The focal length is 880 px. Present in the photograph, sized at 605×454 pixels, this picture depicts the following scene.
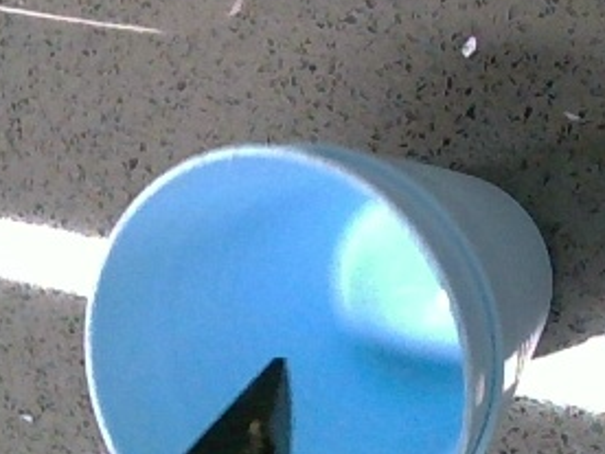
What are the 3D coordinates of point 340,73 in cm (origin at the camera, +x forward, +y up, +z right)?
(25.2, 4.5, 1.1)

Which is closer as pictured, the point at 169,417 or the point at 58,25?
the point at 169,417

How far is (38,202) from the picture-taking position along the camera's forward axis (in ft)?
1.02

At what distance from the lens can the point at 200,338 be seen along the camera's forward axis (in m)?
0.19

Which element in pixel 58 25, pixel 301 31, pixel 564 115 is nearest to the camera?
pixel 564 115

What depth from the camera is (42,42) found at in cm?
30.7

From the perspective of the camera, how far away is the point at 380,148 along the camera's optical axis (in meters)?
0.25

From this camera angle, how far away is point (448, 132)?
0.24 m

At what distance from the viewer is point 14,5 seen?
0.31m

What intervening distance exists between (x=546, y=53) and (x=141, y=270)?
11.9 cm

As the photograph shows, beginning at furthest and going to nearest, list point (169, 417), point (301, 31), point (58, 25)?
point (58, 25), point (301, 31), point (169, 417)

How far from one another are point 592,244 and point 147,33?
0.16 metres

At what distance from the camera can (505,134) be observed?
22.9 centimetres

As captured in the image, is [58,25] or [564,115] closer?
[564,115]

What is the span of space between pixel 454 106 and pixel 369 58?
30 mm

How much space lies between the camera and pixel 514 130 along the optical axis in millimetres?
227

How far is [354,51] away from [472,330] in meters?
0.13

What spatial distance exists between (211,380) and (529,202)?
9.5cm

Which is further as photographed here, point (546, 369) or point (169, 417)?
point (546, 369)

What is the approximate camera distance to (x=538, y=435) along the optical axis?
9.00 inches

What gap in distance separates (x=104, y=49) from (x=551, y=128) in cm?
15.3

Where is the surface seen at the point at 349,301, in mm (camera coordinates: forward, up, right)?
(245, -21, 14)

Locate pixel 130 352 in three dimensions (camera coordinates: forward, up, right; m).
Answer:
(0.175, -0.024, -0.033)
